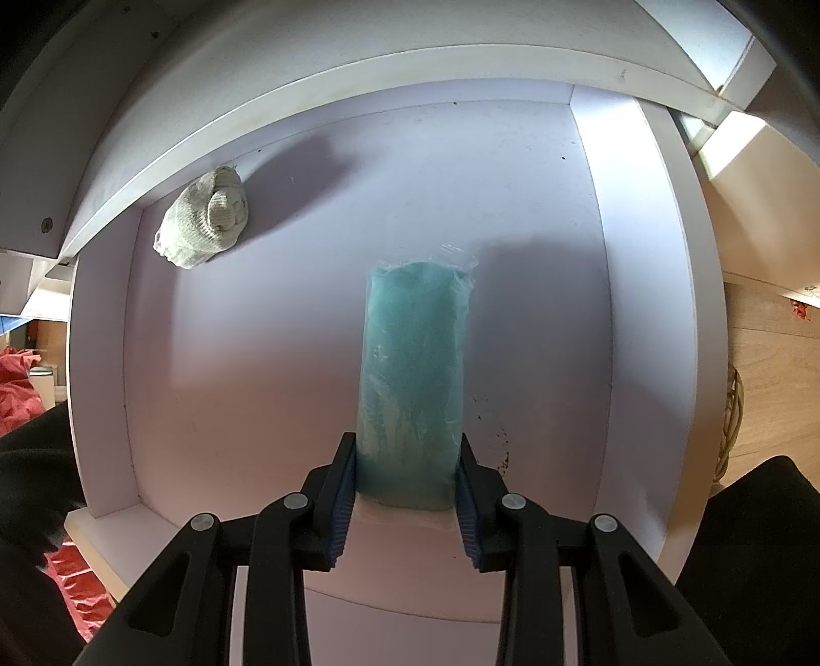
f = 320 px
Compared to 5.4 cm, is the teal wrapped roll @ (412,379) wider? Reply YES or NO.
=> NO
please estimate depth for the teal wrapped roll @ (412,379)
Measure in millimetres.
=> 100 mm
